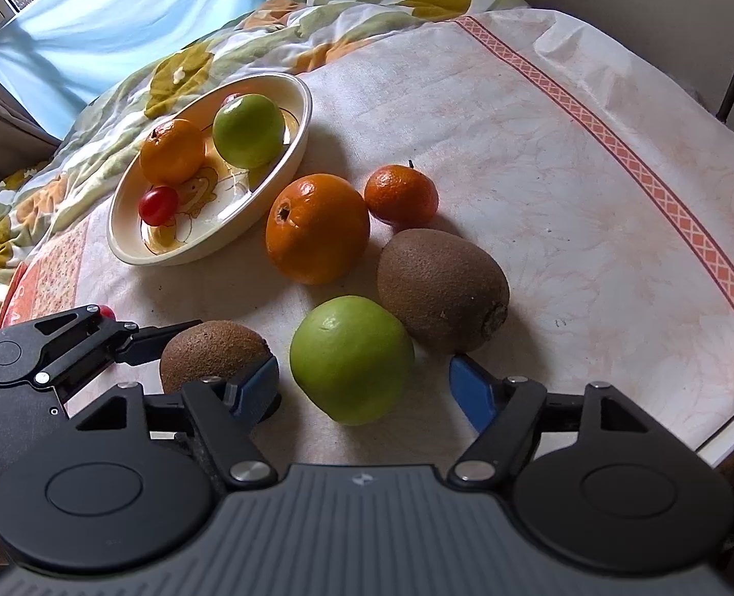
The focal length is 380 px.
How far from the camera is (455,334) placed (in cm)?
15.3

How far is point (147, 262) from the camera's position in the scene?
0.730 ft

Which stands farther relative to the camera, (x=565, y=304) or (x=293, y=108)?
(x=293, y=108)

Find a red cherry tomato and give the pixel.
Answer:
[107,310]

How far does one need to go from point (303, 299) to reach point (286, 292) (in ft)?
0.04

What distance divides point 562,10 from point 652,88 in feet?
2.78

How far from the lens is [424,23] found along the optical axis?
1.993ft

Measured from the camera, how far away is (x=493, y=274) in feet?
0.51

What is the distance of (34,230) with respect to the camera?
0.79 m

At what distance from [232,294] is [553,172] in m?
0.21

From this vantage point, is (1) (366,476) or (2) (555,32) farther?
(2) (555,32)

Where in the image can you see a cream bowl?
[274, 182]

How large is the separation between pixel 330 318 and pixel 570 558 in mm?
107

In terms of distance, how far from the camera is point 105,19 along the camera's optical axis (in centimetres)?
90.9

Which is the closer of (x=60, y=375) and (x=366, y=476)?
(x=366, y=476)

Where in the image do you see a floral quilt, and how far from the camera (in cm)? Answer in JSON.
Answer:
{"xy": [253, 42], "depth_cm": 70.1}

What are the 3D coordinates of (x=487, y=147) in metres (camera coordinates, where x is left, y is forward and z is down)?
(-0.078, 0.224, -0.096)

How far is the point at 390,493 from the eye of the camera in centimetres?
5.5

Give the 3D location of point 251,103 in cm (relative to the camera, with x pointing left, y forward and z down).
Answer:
(8.1, 23.3, -13.5)

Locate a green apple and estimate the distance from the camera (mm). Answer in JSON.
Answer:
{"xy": [350, 360], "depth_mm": 124}

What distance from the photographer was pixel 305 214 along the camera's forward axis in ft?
0.59

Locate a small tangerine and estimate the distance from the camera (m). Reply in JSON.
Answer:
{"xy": [400, 195], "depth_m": 0.188}
